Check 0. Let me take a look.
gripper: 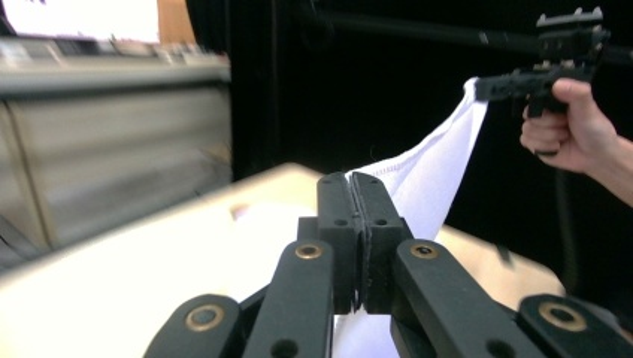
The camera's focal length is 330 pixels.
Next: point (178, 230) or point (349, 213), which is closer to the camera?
Point (349, 213).
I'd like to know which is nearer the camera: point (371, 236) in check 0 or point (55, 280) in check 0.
Point (371, 236) in check 0.
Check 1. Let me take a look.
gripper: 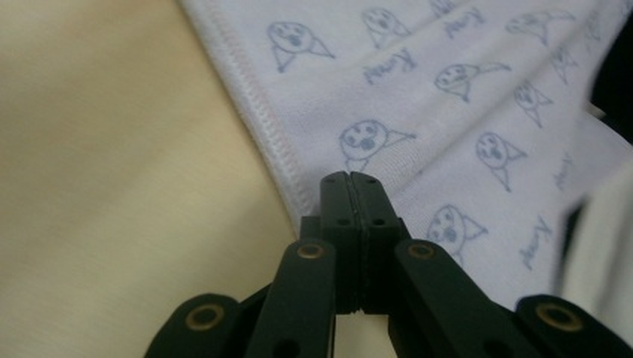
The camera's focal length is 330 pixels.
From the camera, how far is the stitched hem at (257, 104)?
13.5 centimeters.
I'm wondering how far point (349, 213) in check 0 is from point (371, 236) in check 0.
1.1 centimeters.
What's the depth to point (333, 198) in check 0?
9.5 centimeters.
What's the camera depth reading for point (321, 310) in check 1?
5.5 centimeters.
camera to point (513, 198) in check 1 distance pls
17.8 centimeters.
